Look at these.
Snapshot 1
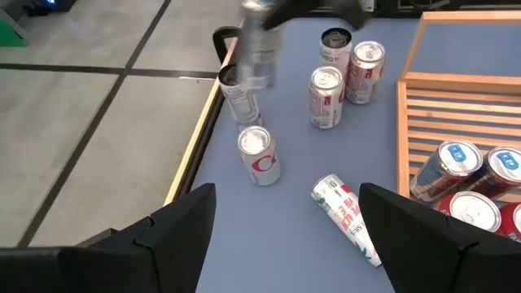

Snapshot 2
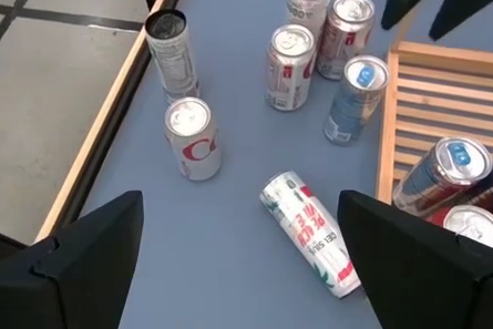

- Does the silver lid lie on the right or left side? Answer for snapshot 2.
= right
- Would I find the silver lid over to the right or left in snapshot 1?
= right
